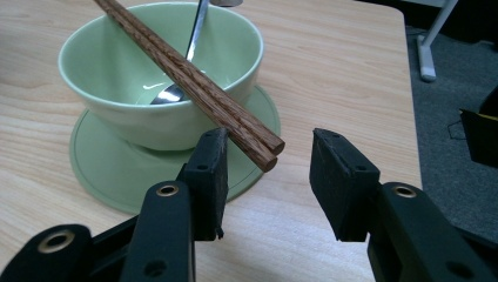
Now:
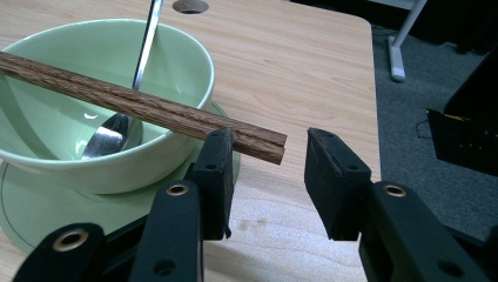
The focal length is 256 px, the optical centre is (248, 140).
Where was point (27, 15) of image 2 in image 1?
[83, 12]
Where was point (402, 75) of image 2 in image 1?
[432, 75]
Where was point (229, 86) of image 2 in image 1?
[266, 69]
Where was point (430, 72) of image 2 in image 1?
[463, 71]
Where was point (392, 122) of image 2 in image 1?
[422, 123]
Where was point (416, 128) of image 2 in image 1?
[448, 129]
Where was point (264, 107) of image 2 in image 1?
[300, 87]
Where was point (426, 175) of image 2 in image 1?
[460, 177]
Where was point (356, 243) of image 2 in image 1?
hidden
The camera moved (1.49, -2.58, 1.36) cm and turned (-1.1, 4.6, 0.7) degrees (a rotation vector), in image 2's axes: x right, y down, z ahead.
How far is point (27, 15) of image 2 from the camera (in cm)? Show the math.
Match in image 1: (83, 12)
Lens distortion: small
Without the rotation = (83, 12) rotated by (1.1, -4.6, -0.7) degrees = (49, 0)
Shift in x = 49 − 27 = 22 px
Pixels from centre = 49 − 248 = -199 px
Depth = (focal length × move right − pixels from centre × move ahead) / shift = (256 × 1.49 − (-199) × 1.36) / 22 = (381.44 − (-270.64)) / 22 = 652.08 / 22 = 29.6 cm
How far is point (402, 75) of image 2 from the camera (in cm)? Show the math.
Match in image 1: (432, 75)
Lens distortion: small
Without the rotation = (432, 75) rotated by (1.1, -4.6, -0.7) degrees = (402, 71)
Shift in y = 71 − 75 = -4 px, too small to triangulate
Estimated depth ≈ 137.0 cm
